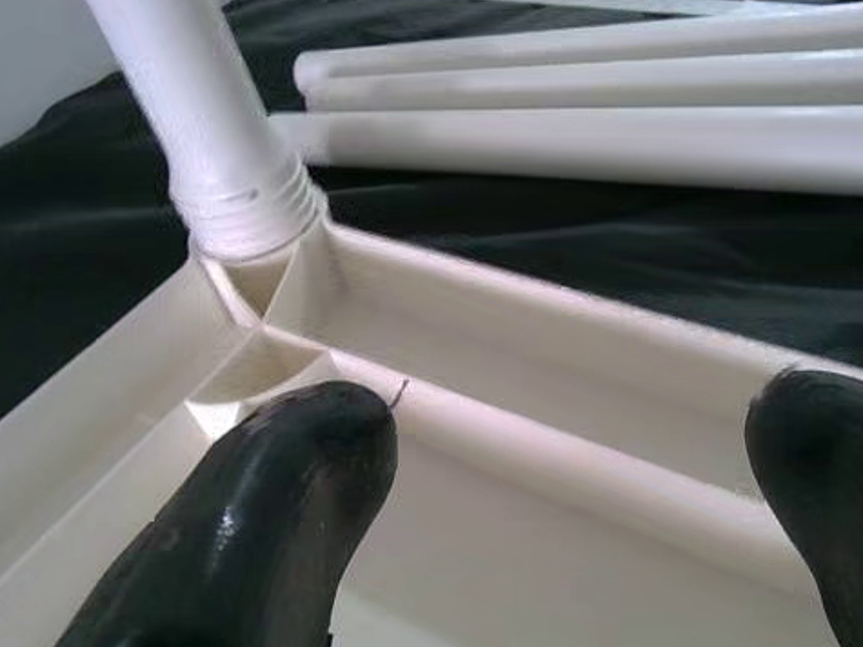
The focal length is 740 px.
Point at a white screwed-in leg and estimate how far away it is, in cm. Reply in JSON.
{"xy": [242, 193], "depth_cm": 26.2}
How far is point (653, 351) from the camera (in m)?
0.240
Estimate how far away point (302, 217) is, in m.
0.276
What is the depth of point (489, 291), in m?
0.264
